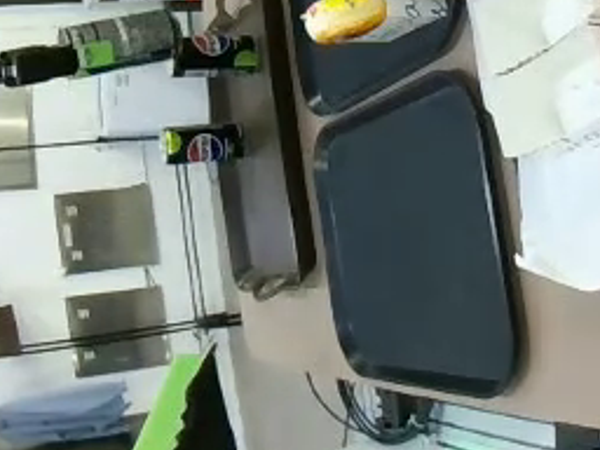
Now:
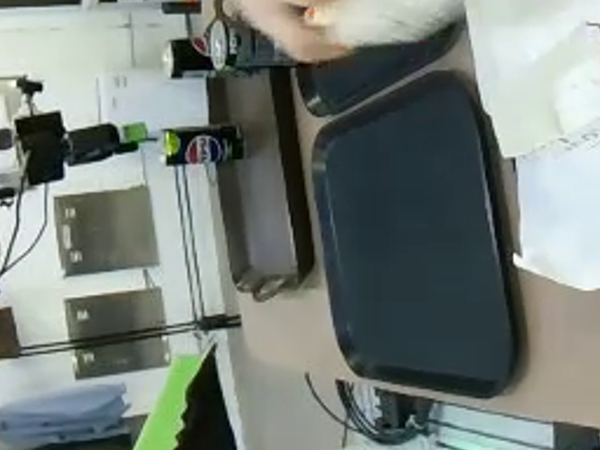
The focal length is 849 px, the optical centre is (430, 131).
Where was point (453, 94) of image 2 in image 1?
[455, 94]
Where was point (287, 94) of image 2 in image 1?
[288, 93]
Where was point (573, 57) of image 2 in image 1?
[575, 57]
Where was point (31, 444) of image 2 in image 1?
[32, 442]
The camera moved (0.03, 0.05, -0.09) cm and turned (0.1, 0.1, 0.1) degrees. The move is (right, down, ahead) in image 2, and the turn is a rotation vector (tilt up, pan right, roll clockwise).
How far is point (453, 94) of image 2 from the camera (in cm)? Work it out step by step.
Match in image 1: (455, 94)
Lens distortion: small
With the camera's turn undone = (455, 94) rotated by (-0.1, -0.1, -0.1) degrees = (453, 95)
Disparity in y = 95 − 94 = 1 px, too small to triangulate
Depth by eye ≈ 68.0 cm
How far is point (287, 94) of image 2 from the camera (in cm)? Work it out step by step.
Match in image 1: (288, 93)
Lens distortion: small
With the camera's turn undone = (288, 93) rotated by (-0.1, -0.1, -0.1) degrees = (286, 95)
Disparity in x = 286 − 287 = -1 px, too small to triangulate
Depth by eye ≈ 100.3 cm
